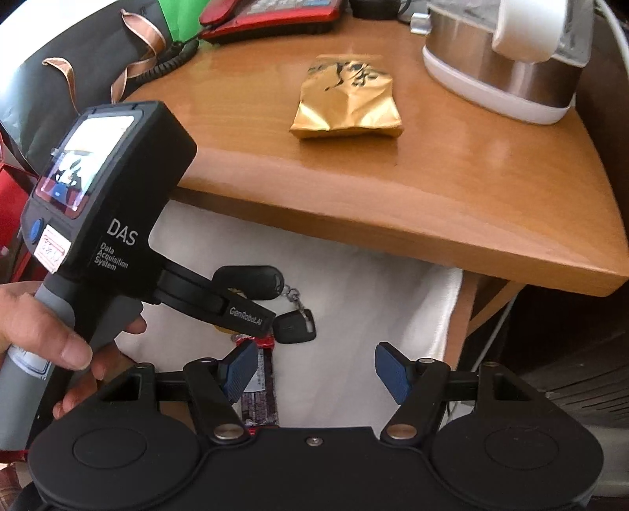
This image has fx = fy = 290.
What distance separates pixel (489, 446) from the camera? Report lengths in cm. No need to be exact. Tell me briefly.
It's roughly 5 centimetres from the lens.
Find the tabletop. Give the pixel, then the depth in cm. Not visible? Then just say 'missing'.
(452, 189), 12 centimetres
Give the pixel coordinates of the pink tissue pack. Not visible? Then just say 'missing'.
missing
